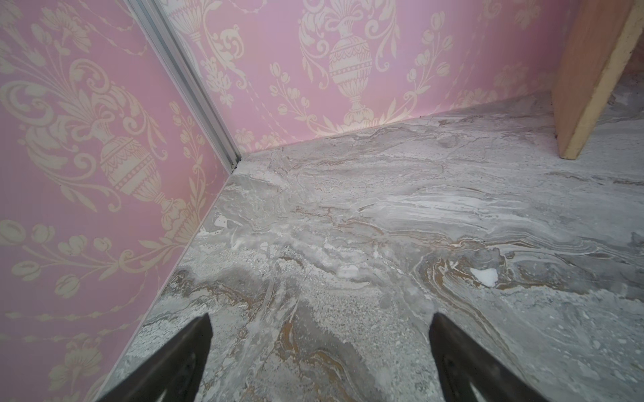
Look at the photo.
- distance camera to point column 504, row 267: 21.1cm
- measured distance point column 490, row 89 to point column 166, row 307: 62.2cm
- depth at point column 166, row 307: 28.2cm
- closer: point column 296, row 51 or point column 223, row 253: point column 223, row 253
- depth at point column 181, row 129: 44.9cm
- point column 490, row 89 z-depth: 42.7cm
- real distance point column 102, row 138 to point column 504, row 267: 50.9cm
